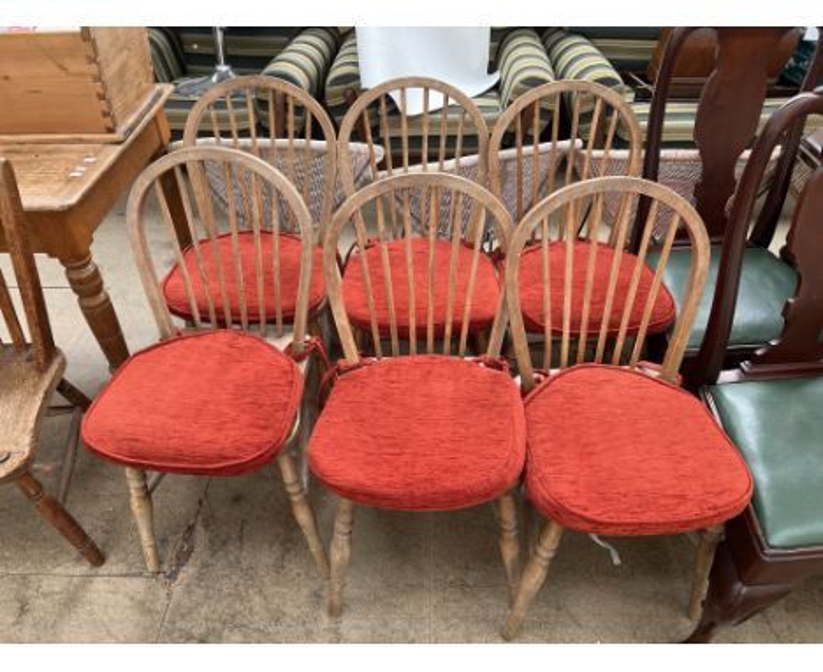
**Question:** Can you estimate how far the red seat cushion seen at (x=628, y=456) is from the green leather cushion seen at (x=750, y=296), in meters? Round it.
**Answer:** Approximately 0.6 metres.

**Question:** For the log: distance between the wooden dining chair seen at (x=614, y=391) and the spot at pixel (x=572, y=456), in meters? Round it.
**Answer:** Best guess: 0.2 metres.

**Question:** From this vantage point, how far off is the wooden dining chair seen at (x=614, y=391), in meters? Round it.
**Answer:** 1.7 metres from the camera.

**Question:** Give the depth of the green leather cushion seen at (x=750, y=296) relative to the camera. In meters, please. Round it.
**Answer:** Depth: 2.0 metres.

**Question:** camera to the red seat cushion seen at (x=628, y=456) distance pls
In meters, please. Round it.
**Answer:** Somewhere near 1.6 metres.

**Question:** Estimate the camera's range to the spot at pixel (x=301, y=562). In meters, please. Round it.
**Answer:** About 2.0 metres.

